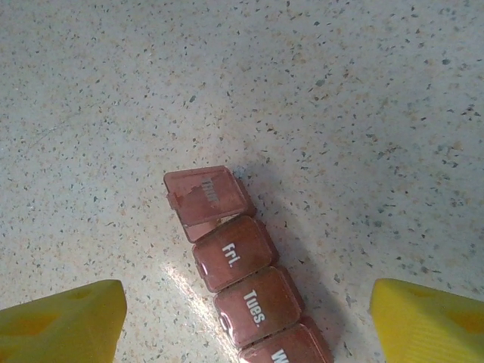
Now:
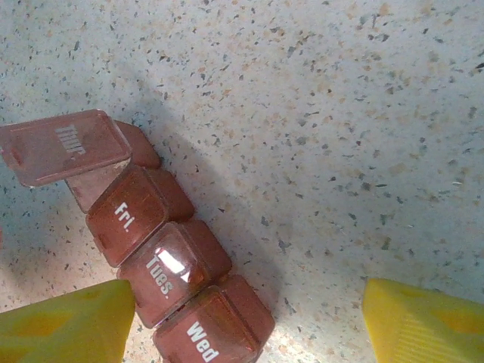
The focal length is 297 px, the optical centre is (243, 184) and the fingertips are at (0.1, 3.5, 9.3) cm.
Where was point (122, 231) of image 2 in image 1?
[227, 265]
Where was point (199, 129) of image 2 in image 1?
[293, 194]
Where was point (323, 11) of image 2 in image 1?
[410, 133]
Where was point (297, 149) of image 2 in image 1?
[373, 229]
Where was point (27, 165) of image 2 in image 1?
[183, 208]
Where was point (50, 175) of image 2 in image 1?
[198, 218]
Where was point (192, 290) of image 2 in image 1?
[281, 323]
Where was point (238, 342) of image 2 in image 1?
out of view
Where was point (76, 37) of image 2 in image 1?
[193, 92]
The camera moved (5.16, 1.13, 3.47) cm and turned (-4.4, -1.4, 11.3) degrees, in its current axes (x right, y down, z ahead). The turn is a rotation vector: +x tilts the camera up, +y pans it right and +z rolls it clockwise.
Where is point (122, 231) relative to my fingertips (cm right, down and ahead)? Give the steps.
Same point in image 1: (227, 265)
Lens distortion: small
Without the rotation = (227, 265) rotated by (4.4, 1.4, -11.3) degrees = (248, 242)
Shift in x = 248 - 122 = 126 px
Pixels from centre = 248 - 243 = 5 px
Depth = (focal length * move right - pixels from centre * move ahead) / shift = (297 * 5.16 - 5 * 3.47) / 126 = (1532.52 - 17.35) / 126 = 1515.17 / 126 = 12.0 cm
Right of the camera = (x - centre x) * depth / focal length = (122 - 243) * 12.0 / 297 = -4.9 cm
Down from the camera = (y - centre y) * depth / focal length = (231 - 184) * 12.0 / 297 = 1.9 cm
From the fingertips = (right, down, depth) - fingertips = (-4.9, 1.9, 12.0) - (0.1, 3.5, 9.3) = (-5.0, -1.6, 2.7) cm
Between the fingers? no
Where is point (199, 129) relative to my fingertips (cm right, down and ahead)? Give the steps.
Same point in image 1: (293, 194)
Lens distortion: small
Without the rotation = (293, 194) rotated by (4.4, 1.4, -11.3) degrees = (299, 161)
Shift in x = 299 - 199 = 100 px
Pixels from centre = 299 - 243 = 56 px
Depth = (focal length * move right - pixels from centre * move ahead) / shift = (297 * 5.16 - 56 * 3.47) / 100 = (1532.52 - 194.32) / 100 = 1338.2 / 100 = 13.4 cm
Right of the camera = (x - centre x) * depth / focal length = (199 - 243) * 13.4 / 297 = -2.0 cm
Down from the camera = (y - centre y) * depth / focal length = (129 - 184) * 13.4 / 297 = -2.5 cm
From the fingertips = (right, down, depth) - fingertips = (-2.0, -2.5, 13.4) - (0.1, 3.5, 9.3) = (-2.1, -6.0, 4.1) cm
Between the fingers? no
